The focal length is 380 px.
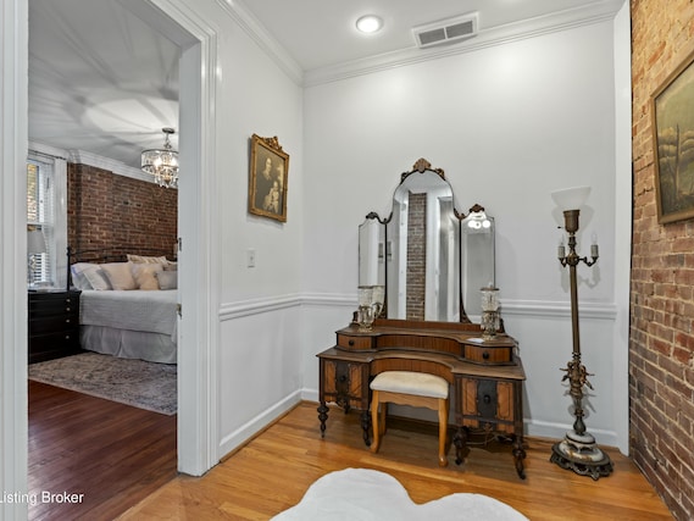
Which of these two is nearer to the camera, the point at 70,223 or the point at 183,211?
the point at 183,211

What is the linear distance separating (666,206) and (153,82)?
3650mm

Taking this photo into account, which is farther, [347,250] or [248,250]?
[347,250]

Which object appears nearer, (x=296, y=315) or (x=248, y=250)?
(x=248, y=250)

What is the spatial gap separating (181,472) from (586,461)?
2.18m

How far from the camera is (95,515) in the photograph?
1.68 meters

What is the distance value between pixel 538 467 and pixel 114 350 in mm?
4401

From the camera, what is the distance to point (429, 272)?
2.69 meters

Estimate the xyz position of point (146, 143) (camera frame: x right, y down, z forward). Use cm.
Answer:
(-256, -150, 478)

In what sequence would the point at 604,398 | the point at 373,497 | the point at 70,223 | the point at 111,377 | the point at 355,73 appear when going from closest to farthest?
the point at 373,497 < the point at 604,398 < the point at 355,73 < the point at 111,377 < the point at 70,223

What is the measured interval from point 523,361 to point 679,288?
3.38ft

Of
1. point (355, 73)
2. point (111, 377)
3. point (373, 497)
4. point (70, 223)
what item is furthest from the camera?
point (70, 223)

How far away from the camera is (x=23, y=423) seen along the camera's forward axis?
3.91 ft

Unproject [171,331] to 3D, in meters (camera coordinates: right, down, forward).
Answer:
(-1.86, 0.75, 3.96)

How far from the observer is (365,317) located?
2.66 meters

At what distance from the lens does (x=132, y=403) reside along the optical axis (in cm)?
296

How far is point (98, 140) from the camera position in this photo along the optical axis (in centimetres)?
466

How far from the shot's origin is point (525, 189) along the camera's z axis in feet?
8.35

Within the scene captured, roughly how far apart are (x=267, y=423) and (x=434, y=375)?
119cm

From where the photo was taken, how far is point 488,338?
233cm

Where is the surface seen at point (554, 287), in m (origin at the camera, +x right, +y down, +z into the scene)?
(1.33, 0.17, 2.48)

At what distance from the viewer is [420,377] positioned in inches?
89.8

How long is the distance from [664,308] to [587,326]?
0.57m
